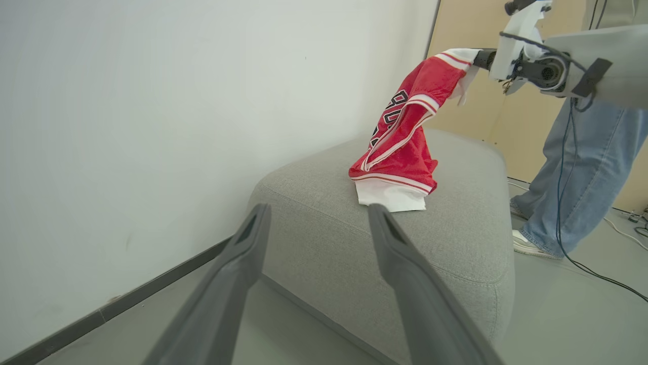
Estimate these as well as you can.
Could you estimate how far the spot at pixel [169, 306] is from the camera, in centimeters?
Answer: 64.1 centimeters
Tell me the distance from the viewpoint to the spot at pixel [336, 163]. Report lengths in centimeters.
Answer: 63.8 centimeters
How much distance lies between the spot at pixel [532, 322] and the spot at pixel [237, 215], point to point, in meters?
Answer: 0.985 meters
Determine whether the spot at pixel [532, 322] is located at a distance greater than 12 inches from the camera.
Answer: yes
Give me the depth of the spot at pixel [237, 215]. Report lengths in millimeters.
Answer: 839 millimeters
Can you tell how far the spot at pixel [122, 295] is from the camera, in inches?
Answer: 23.6 inches
